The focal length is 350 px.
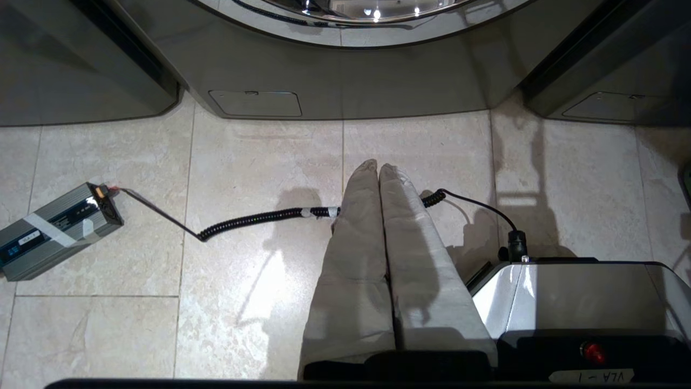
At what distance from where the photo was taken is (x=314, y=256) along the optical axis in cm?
74.5

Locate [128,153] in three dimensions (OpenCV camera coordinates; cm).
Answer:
(-48.0, -9.3, 77.2)

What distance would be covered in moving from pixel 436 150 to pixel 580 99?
292 millimetres

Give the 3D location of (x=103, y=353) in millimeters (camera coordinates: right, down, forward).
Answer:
(-493, 317, 708)

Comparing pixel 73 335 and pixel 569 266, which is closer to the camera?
pixel 569 266

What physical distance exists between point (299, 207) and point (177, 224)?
0.854ft

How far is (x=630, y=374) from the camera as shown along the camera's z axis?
0.473m

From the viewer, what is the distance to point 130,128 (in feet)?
2.566

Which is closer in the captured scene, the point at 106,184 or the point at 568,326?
the point at 568,326

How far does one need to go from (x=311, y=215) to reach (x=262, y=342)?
0.275 meters

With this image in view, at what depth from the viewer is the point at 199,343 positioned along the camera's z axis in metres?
0.712

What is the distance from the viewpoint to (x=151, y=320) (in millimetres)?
719

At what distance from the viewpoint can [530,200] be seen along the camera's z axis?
0.776m

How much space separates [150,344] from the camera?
71.1 centimetres

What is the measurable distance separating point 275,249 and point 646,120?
0.848 metres

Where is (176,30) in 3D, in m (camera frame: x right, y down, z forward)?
(-0.234, -0.225, 0.481)

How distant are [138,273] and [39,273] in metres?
0.202

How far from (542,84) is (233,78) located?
23.62 inches

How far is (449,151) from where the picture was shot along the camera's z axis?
79.2 centimetres

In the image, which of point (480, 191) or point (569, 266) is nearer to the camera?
point (569, 266)

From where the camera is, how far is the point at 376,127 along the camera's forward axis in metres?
0.799
